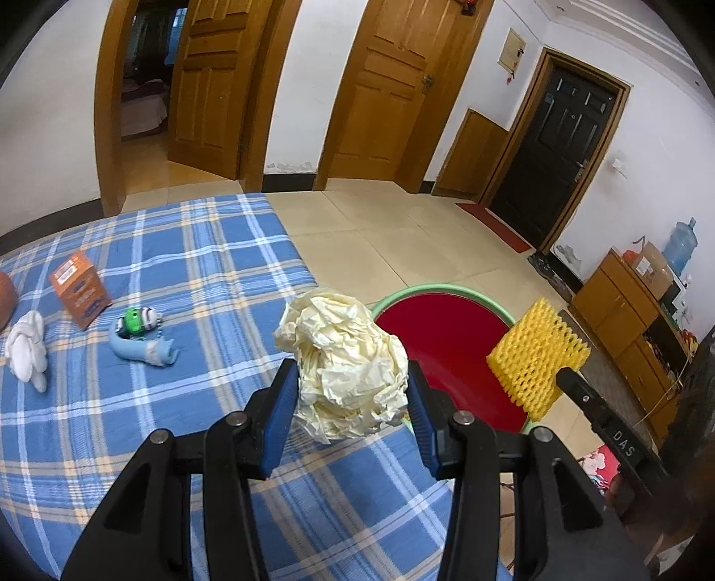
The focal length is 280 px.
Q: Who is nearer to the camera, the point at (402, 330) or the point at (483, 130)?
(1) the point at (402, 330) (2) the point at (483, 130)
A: 1
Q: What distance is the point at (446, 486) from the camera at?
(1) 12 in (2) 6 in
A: 2
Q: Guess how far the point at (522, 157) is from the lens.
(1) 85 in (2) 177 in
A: 1
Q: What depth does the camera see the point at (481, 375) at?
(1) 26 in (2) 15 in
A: 2
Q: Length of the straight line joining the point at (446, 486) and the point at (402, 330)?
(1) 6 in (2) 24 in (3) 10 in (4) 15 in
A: 3
